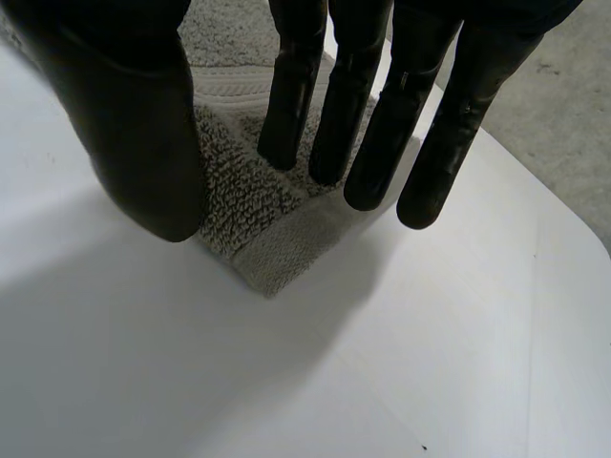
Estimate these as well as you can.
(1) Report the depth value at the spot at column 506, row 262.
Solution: The camera is separated from the spot at column 506, row 262 by 25.6 centimetres.
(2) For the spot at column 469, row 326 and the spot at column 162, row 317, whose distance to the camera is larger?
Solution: Of the spot at column 469, row 326 and the spot at column 162, row 317, the one farther from the camera is the spot at column 469, row 326.
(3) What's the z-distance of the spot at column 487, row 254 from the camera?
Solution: Relative to the camera, the spot at column 487, row 254 sits at a depth of 24.6 centimetres.
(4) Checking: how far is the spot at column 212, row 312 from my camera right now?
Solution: The spot at column 212, row 312 appears at a camera distance of 10.9 centimetres.
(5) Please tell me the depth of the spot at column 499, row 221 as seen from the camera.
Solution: In this image, the depth of the spot at column 499, row 221 is roughly 30.0 centimetres.
